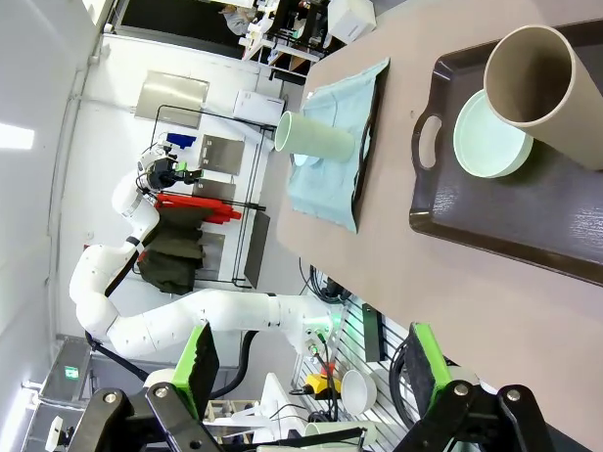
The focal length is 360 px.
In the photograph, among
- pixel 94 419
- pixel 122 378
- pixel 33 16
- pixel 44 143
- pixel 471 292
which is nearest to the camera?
pixel 94 419

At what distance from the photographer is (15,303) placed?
281.9 cm

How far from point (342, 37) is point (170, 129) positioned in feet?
8.026

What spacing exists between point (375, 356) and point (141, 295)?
13.236 feet

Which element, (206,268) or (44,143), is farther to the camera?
(206,268)

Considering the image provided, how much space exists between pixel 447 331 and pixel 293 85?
398.1 cm

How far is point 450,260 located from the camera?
0.467m

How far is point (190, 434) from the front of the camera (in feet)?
0.246

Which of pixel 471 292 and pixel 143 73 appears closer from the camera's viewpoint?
pixel 471 292

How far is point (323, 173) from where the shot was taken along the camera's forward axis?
0.866m

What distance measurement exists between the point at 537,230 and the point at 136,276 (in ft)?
14.498

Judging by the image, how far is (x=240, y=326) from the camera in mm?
922

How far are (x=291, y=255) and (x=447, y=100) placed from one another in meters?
2.851

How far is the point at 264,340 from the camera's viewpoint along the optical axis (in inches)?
142.03

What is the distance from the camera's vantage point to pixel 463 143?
402mm

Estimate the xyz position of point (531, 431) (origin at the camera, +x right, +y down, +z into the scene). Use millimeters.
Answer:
(59, 53, 66)

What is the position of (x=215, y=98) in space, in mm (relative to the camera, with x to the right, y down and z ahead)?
(-1050, -1564, 4082)

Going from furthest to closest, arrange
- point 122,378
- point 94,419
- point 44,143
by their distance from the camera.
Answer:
1. point 122,378
2. point 44,143
3. point 94,419

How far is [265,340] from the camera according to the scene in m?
3.608

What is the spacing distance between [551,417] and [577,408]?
0.112 ft

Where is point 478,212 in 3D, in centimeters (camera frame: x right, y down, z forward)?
(23.3, -1.8, 43.0)

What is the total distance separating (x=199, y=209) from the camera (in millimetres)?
4148

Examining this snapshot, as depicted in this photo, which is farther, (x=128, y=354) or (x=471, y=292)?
(x=128, y=354)
